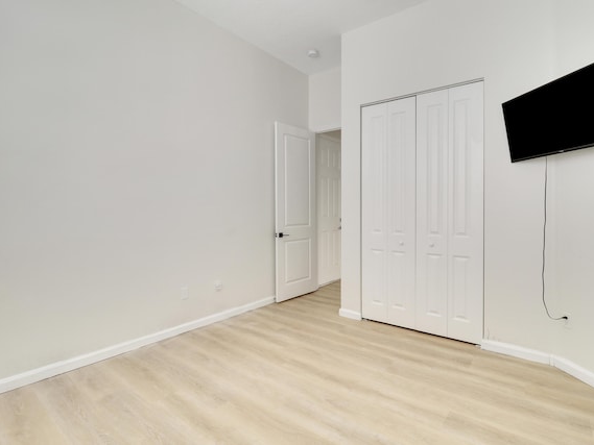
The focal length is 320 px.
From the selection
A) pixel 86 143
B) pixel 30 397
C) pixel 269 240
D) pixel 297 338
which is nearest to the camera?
pixel 30 397

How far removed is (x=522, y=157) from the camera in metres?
2.47

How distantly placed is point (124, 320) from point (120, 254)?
58 centimetres

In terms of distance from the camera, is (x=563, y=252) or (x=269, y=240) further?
(x=269, y=240)

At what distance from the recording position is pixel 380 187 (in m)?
3.36

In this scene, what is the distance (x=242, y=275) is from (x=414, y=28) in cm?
317

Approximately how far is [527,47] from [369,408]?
9.56 ft

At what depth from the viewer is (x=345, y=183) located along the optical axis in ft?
11.8

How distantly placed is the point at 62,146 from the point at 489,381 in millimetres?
3546

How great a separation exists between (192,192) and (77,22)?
1.60 meters

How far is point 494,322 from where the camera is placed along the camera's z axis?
106 inches

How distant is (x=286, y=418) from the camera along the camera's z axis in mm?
1858

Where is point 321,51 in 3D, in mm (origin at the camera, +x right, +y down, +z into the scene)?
(299, -2134, 3958)

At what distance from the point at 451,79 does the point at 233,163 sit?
92.4 inches

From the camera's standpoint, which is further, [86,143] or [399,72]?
[399,72]

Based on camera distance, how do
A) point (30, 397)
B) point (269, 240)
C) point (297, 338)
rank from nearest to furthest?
point (30, 397) < point (297, 338) < point (269, 240)

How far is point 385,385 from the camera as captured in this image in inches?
86.6

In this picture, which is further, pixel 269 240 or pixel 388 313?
pixel 269 240

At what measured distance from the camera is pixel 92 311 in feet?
8.42

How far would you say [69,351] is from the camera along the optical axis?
8.03 feet

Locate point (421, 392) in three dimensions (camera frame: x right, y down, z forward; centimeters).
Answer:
(82, 113, 211)

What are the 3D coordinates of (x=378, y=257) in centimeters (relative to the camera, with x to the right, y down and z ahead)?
(88, 38, 341)

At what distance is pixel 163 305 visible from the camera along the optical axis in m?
3.04
